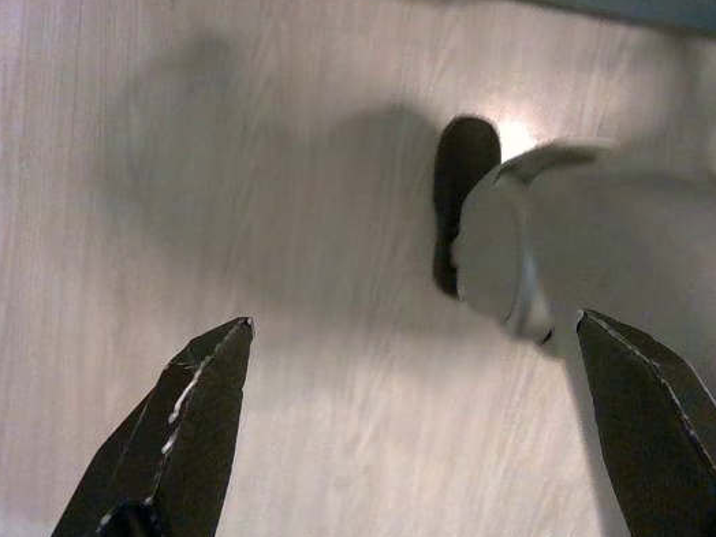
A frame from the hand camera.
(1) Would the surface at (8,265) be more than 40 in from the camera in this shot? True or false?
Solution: False
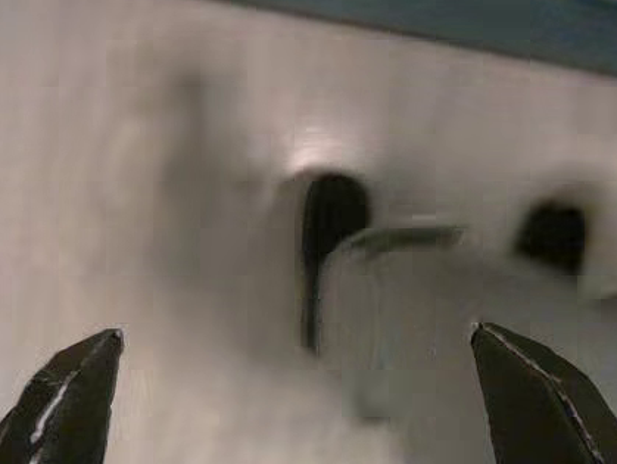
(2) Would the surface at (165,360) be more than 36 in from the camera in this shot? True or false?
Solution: False
